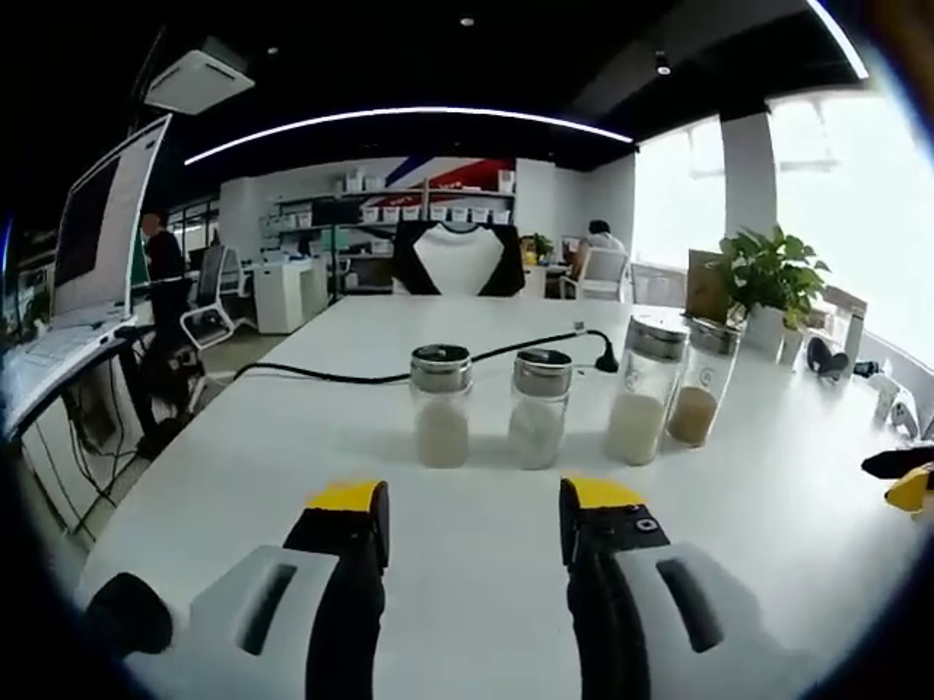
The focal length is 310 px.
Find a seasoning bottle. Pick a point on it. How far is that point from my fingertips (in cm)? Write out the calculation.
Where the fingertips would meet: at (470, 466), depth ~ 12.4 cm
Seasoning bottle: at (540, 371), depth ~ 21.3 cm
Ahead = object depth - fingertip depth = 21.3 - 12.4 = 8.9 cm
Right of the fingertips ~ 4.8 cm
Down from the fingertips ~ -3.4 cm
Straight-line distance = sqrt(ahead**2 + right**2 + down**2) = sqrt(8.9**2 + 4.8**2 + (-3.4)**2) = 10.7 cm
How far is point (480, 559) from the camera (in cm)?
15.3
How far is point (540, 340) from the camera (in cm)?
42.2
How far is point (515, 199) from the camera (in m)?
4.617
